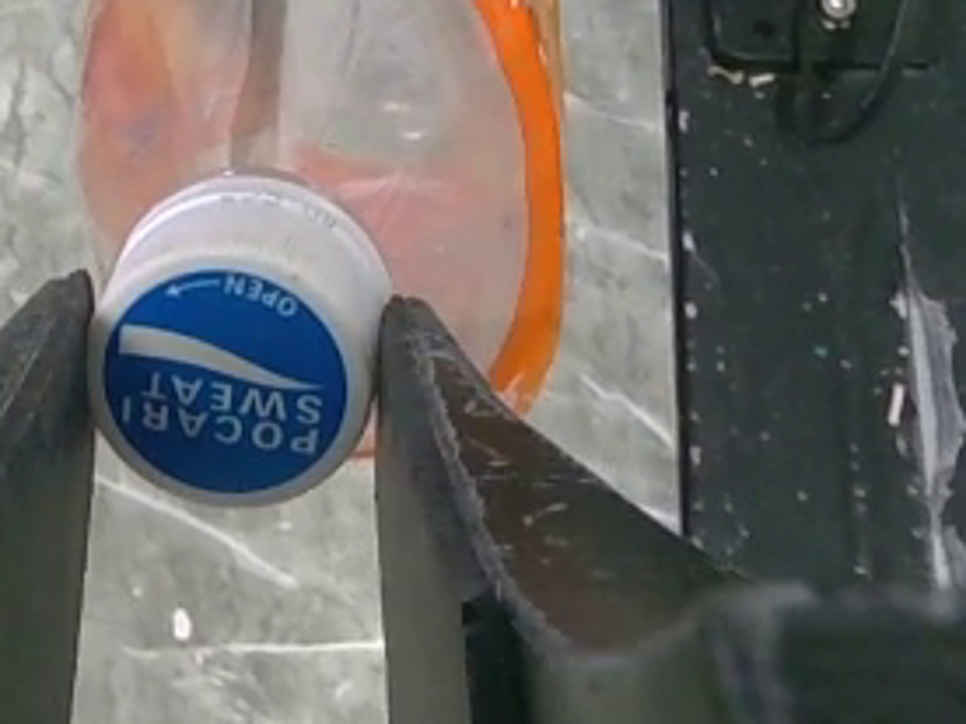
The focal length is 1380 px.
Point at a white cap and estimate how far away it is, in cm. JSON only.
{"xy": [232, 330], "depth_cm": 13.3}
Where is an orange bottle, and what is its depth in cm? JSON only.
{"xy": [320, 57], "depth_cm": 16.9}
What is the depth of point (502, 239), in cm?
18.2
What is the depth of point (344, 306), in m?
0.137
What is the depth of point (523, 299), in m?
0.188
